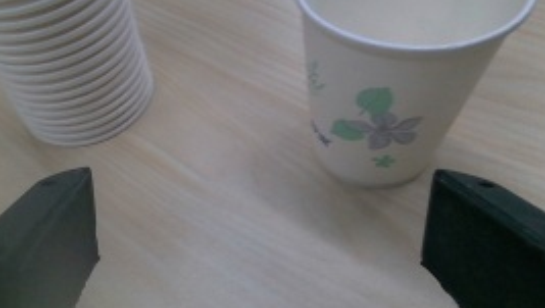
Looking at point 7,60 and point 266,39, what sits nearer the lens is point 7,60.
Going straight from point 7,60 to point 409,5 covers 16 centimeters.
Judging by eye, point 372,147 is 17 centimeters from the camera.
